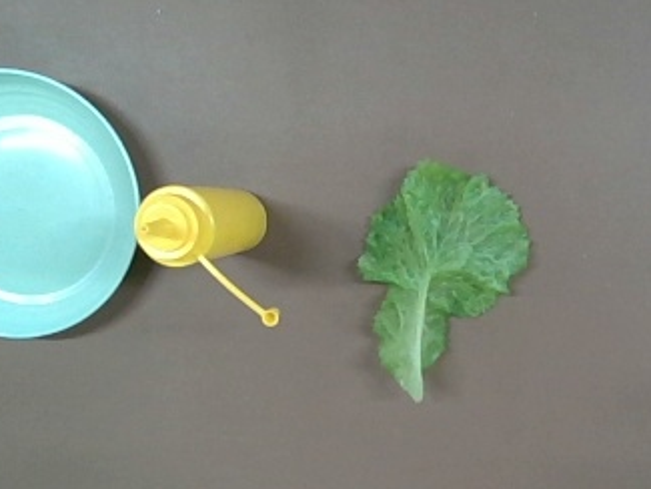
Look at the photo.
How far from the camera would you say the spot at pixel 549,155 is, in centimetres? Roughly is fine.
57 centimetres.

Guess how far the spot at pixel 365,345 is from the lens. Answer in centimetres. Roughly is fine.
60 centimetres.

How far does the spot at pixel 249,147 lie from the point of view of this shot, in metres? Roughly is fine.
0.60 metres.

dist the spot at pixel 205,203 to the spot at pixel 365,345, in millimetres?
196 millimetres.

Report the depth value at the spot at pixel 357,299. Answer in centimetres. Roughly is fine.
60 centimetres.

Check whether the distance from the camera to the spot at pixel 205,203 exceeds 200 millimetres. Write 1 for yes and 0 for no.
1

